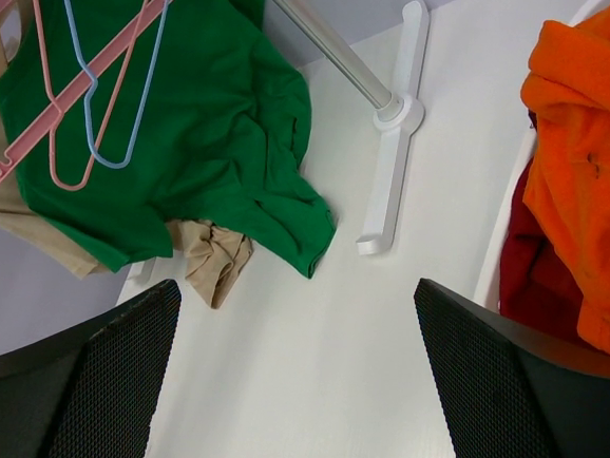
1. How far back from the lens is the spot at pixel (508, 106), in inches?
17.1
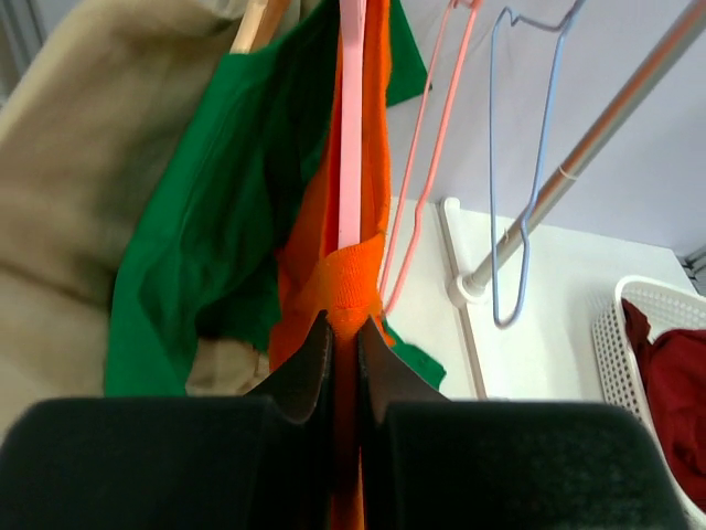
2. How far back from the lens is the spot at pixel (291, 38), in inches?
11.1
